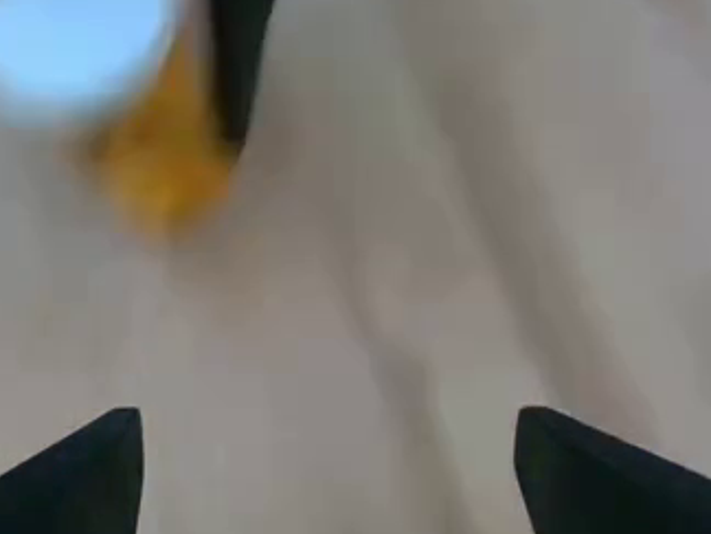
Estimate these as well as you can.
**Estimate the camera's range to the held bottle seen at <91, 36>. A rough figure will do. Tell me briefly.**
That's 14 cm.

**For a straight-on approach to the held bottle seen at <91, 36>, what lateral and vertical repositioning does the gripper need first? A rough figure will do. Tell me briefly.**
Slide 5 cm left and 6 cm up.

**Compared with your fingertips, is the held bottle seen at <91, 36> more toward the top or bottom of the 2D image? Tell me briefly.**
The held bottle seen at <91, 36> is closer to the top edge than the fingertips.

